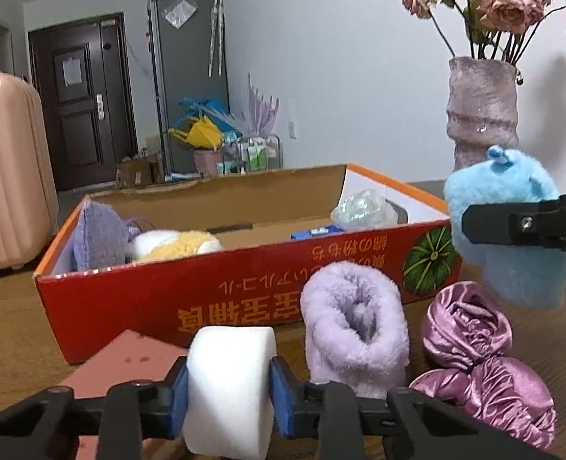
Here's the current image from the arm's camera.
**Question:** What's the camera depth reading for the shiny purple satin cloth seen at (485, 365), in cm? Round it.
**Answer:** 18 centimetres

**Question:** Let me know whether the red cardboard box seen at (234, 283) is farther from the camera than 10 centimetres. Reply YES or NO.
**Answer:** YES

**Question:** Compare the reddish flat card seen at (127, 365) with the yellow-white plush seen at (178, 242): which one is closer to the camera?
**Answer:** the reddish flat card

